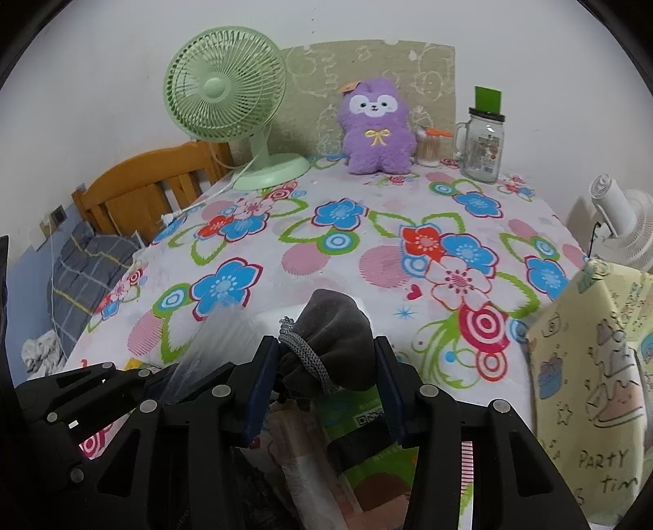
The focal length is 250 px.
Tell me how far into the scene the point at (376, 471) sits, measured from the camera.
(A) 15.7 cm
(B) 43.4 cm
(C) 26.1 cm
(D) 9.5 cm

(D)

what depth is the point at (299, 353) at
(A) 23.7 cm
(B) 11.3 cm

(B)

Distance of the point at (376, 471) relative to the point at (520, 182)?
(A) 113.9 cm
(B) 57.5 cm

(B)

What's the distance to the point at (480, 208) from the camera position?
(A) 31.4 cm
(B) 148.9 cm
(C) 68.4 cm

(A)

What's the camera depth reading for the point at (533, 197)?
(A) 16.6 cm
(B) 34.0 cm

(B)

depth from camera for the point at (170, 322)
(A) 22.5 cm
(B) 34.6 cm

(A)

